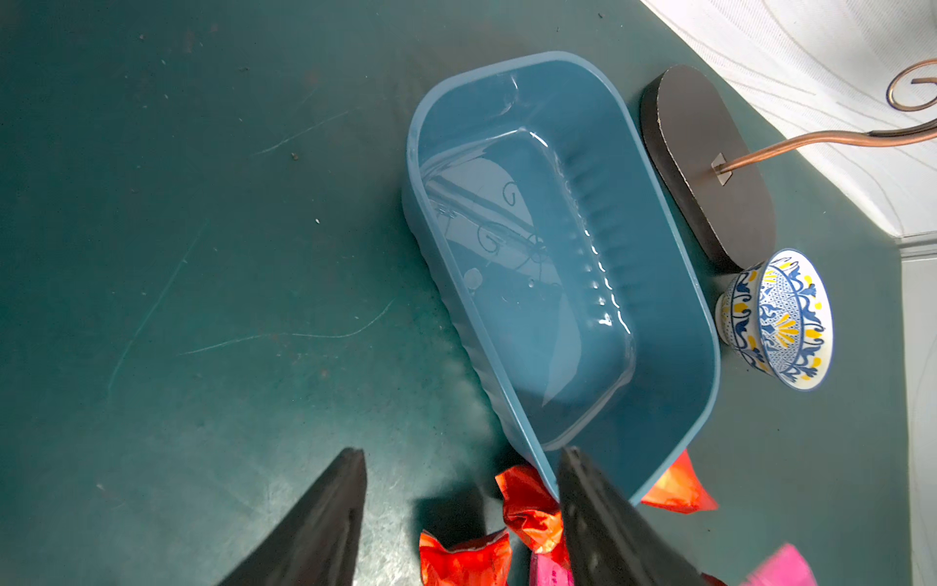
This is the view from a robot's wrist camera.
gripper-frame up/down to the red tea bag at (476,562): down by 12.0 cm
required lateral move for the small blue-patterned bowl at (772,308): right
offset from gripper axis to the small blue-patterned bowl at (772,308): right by 31.5 cm / down by 8.2 cm
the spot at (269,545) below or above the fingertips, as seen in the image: below
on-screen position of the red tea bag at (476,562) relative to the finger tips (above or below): below
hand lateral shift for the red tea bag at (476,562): right by 0.6 cm
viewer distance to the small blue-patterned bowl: 33.4 cm
